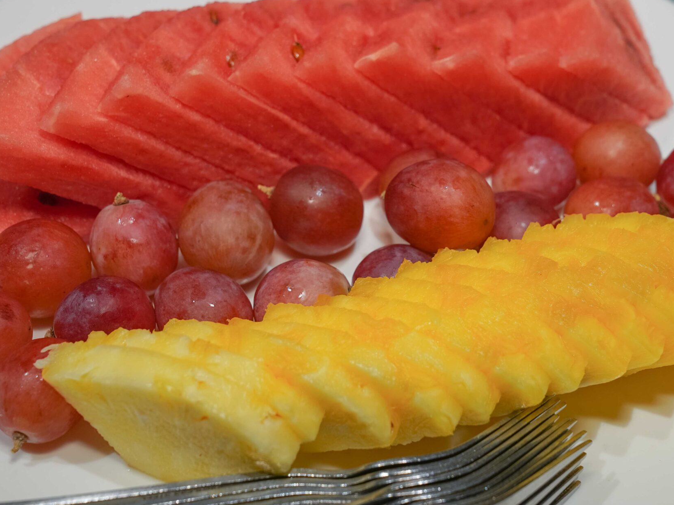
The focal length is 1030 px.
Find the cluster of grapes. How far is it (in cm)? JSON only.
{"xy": [305, 228], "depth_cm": 28.2}
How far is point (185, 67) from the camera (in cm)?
28.9
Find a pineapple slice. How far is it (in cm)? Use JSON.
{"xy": [170, 412], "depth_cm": 22.4}
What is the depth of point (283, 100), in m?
0.294
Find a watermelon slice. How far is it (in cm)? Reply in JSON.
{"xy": [230, 108], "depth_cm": 29.0}
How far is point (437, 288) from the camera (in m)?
0.243
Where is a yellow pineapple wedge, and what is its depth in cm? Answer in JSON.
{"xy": [423, 344], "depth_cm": 23.1}
